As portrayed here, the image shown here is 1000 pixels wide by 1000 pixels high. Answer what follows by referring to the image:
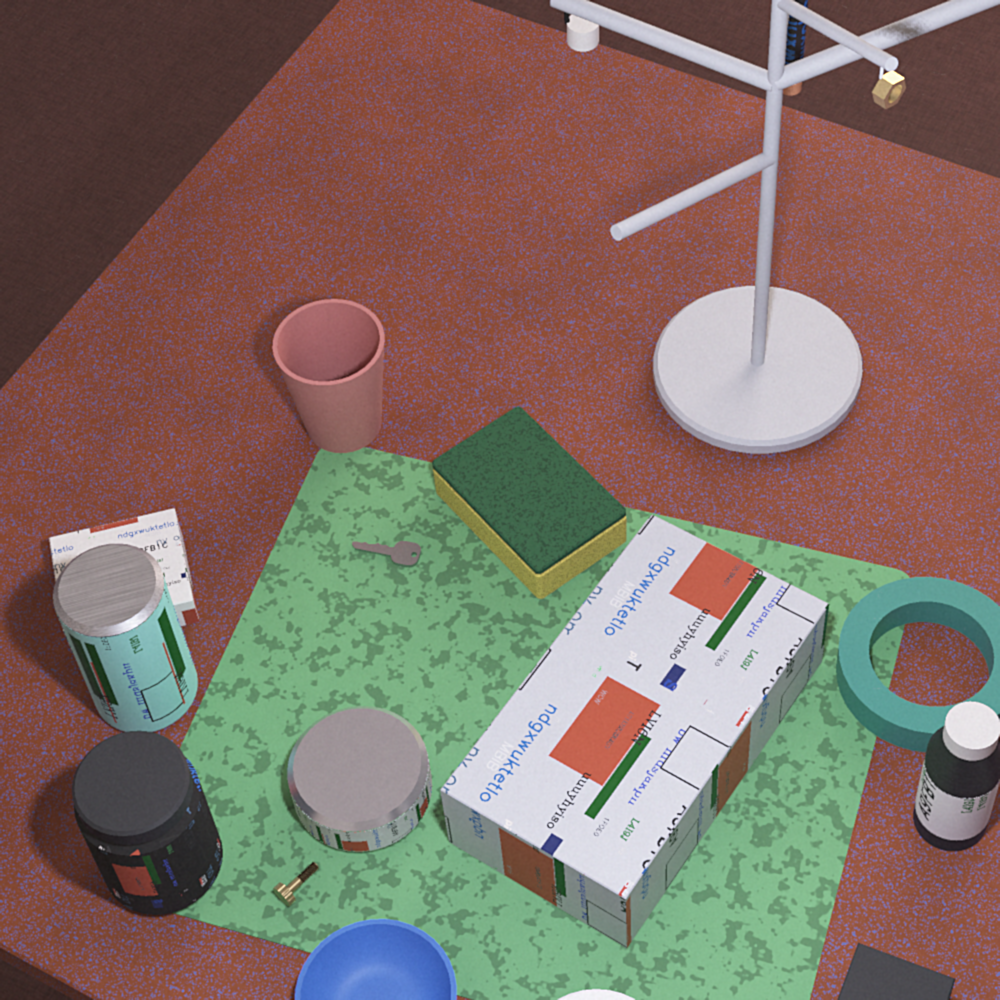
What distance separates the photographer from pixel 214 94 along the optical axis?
256.8 cm

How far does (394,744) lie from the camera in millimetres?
1262

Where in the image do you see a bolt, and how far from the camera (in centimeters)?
(294,885), 123.9 centimeters

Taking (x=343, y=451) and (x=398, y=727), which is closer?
(x=398, y=727)

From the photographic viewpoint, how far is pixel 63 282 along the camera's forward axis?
2.40m

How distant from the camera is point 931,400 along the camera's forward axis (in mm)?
1437

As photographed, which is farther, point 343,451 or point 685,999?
point 343,451

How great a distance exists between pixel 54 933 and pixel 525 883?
0.28 m

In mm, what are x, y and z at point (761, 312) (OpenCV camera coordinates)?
(174, -125, 1400)

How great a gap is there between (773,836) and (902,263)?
470mm

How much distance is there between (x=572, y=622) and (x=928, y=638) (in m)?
0.23

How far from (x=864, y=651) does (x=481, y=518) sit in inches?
10.24

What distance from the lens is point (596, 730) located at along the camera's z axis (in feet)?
4.01

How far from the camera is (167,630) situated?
1.26m

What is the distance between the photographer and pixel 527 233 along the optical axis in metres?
1.55

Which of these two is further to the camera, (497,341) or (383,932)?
(497,341)

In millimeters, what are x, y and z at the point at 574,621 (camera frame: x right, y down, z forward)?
(45, 73, 1267)

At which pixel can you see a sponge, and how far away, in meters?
[530, 501], 1.362 meters

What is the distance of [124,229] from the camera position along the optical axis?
8.016ft
